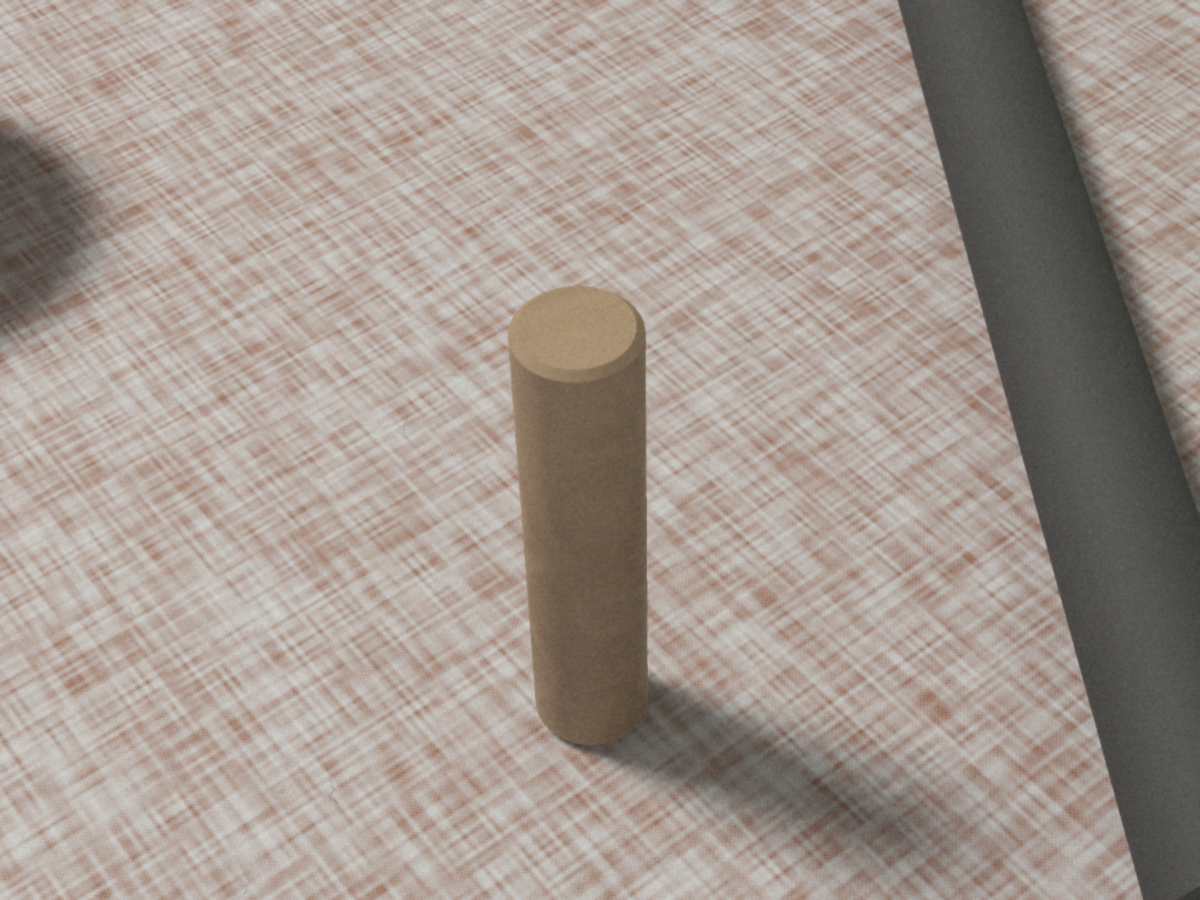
<question>I'm trying to tell which is farther from the camera, the surface at (475, 391) or the cylinder seen at (583, 507).</question>
<answer>The surface at (475, 391)</answer>
<question>Roughly how much farther back than the surface at (604, 483) is the surface at (586, 133) in centimeters?</question>
<answer>15.2 cm</answer>
<question>Estimate depth: the surface at (30, 330). (Unit: centimeters)</question>
<answer>38.9 cm</answer>
